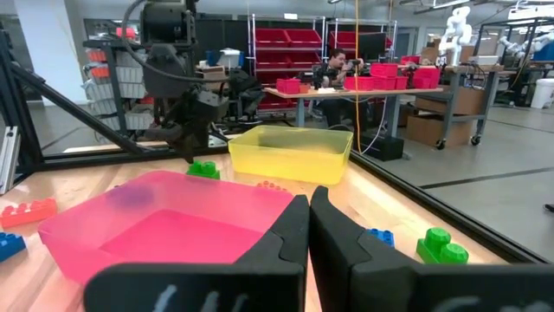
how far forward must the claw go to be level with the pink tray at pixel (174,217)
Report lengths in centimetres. About 29.1 centimetres, forward only.
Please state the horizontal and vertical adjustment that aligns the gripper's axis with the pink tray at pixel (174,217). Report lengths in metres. Shift 0.179 metres to the left and 0.192 metres down.
